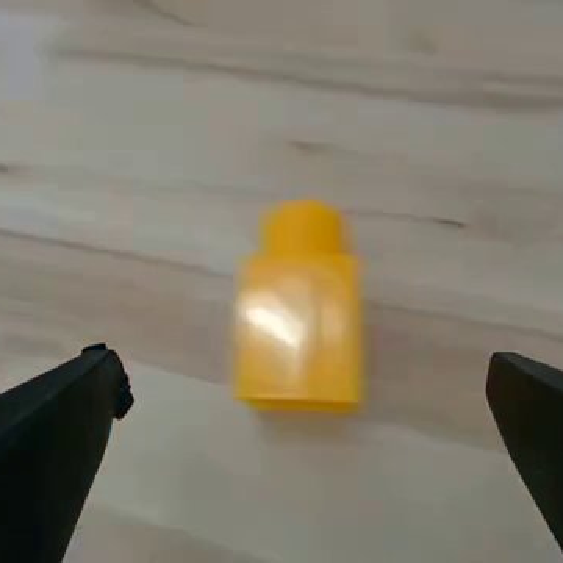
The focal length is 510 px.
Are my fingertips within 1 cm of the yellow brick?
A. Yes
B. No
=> B
